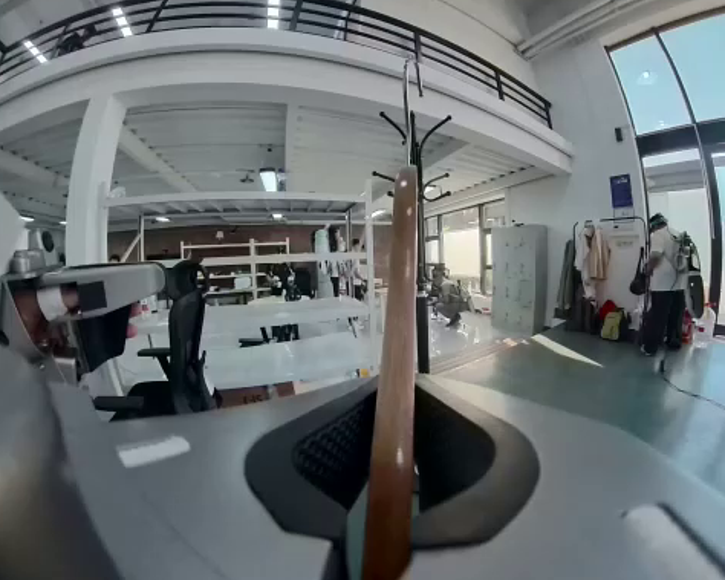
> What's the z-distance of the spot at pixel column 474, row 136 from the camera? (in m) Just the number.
1.799
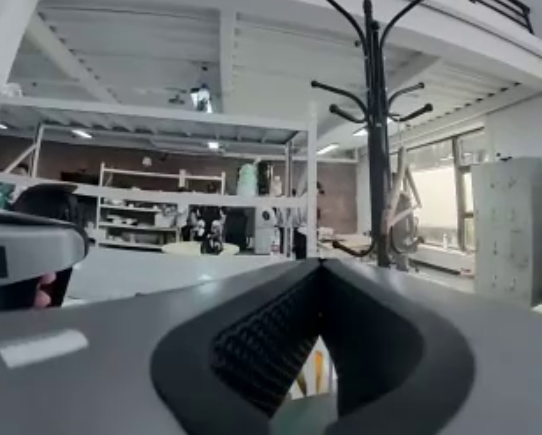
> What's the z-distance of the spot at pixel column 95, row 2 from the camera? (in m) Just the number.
1.609
